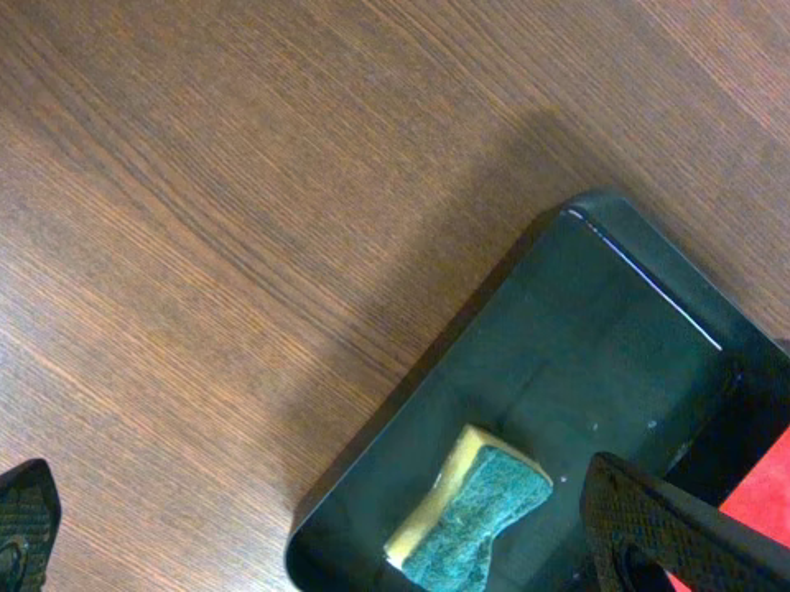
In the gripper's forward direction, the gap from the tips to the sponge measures 15.1 cm.
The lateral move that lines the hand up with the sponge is 9.4 cm right.
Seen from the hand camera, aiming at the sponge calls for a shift down.
